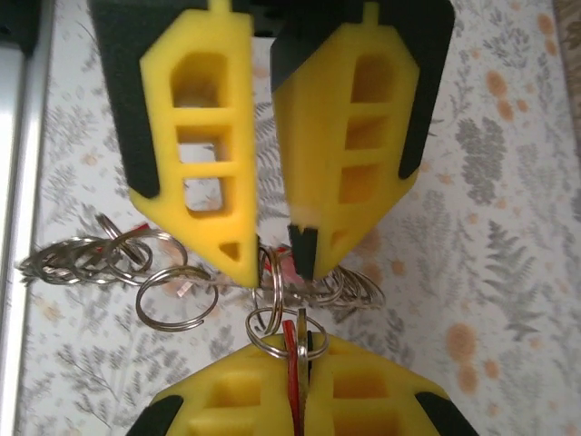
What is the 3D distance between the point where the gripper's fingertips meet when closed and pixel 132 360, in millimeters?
260

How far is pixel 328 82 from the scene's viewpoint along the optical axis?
0.076 m

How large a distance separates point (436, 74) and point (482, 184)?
0.446m

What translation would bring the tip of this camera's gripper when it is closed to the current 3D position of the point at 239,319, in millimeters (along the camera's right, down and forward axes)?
(-52, 60, 239)

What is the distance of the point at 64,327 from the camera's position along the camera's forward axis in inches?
11.20

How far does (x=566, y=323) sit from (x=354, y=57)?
57.1 cm

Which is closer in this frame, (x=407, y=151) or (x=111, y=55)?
(x=111, y=55)

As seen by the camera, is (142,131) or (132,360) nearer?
(142,131)

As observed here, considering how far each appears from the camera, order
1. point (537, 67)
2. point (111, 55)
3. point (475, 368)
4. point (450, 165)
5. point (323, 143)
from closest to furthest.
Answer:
point (111, 55)
point (323, 143)
point (475, 368)
point (450, 165)
point (537, 67)

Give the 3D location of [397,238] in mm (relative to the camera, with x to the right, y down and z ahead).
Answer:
(119, 24, 407)

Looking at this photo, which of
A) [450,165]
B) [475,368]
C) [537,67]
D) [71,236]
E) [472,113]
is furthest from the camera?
[537,67]

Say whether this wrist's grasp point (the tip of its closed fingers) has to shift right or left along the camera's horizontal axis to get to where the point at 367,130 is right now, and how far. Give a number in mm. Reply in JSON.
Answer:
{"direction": "right", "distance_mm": 17}

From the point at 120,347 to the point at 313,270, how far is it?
0.270 metres

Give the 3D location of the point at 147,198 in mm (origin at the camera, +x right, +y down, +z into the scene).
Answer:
(-29, -4, 71)

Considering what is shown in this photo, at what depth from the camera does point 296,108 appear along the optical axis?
0.315ft

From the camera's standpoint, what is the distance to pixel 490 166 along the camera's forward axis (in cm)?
47.8

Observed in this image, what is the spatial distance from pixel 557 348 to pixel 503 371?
10.4cm

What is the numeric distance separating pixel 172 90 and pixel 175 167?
0.048ft

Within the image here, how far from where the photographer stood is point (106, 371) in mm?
289

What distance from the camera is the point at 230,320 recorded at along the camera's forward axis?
1.082 feet

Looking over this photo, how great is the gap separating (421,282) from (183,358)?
0.269m

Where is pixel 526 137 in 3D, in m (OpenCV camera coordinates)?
(0.340, -0.117, 0.512)

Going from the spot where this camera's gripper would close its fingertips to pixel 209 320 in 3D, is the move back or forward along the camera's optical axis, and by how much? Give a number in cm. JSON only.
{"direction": "forward", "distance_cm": 23.0}

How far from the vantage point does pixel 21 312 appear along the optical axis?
27.7cm

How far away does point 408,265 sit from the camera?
40.6 centimetres

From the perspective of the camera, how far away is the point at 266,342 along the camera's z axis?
83 mm
